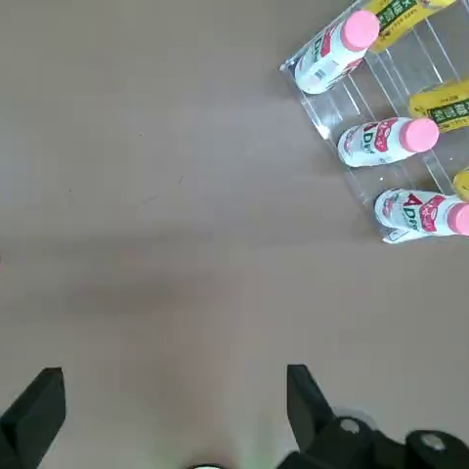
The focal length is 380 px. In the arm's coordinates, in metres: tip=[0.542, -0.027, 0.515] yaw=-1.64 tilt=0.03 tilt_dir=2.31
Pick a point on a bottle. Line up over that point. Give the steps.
Bottle: at (333, 54)
Where the gripper would land: (201, 227)
Offset right in the picture ~ 0.166 m
Offset up in the picture ~ 0.232 m
Picture right, in the arm's axes = (cos(yaw), sin(yaw)) = (cos(-1.64), sin(-1.64)) = (-0.069, -0.998)
Picture up, in the arm's axes = (-sin(yaw), cos(yaw)) = (0.998, -0.069)
Move = offset right * picture right + offset up * picture up = 0.166 * (-0.069, -0.998) + 0.232 * (0.998, -0.069) = (0.220, -0.182) m
Goal = tip + move = (0.542, -0.027) + (0.220, -0.182) = (0.762, -0.209) m
Distance to move = sqrt(0.220**2 + (-0.182)**2) = 0.286 m
Lined up before moving (within 0.02 m)? 0.286 >= 0.02, so no
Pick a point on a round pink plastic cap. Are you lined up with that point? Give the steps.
Round pink plastic cap: at (362, 26)
Where the gripper would land: (201, 227)
Offset right in the picture ~ 0.184 m
Offset up in the picture ~ 0.248 m
Picture right, in the arm's axes = (cos(yaw), sin(yaw)) = (cos(-1.64), sin(-1.64)) = (-0.069, -0.998)
Picture up, in the arm's axes = (-sin(yaw), cos(yaw)) = (0.998, -0.069)
Move = offset right * picture right + offset up * picture up = 0.184 * (-0.069, -0.998) + 0.248 * (0.998, -0.069) = (0.235, -0.201) m
Goal = tip + move = (0.542, -0.027) + (0.235, -0.201) = (0.777, -0.228) m
Distance to move = sqrt(0.235**2 + (-0.201)**2) = 0.309 m
Lined up (within 0.02 m)? 0.309 >= 0.02, so no
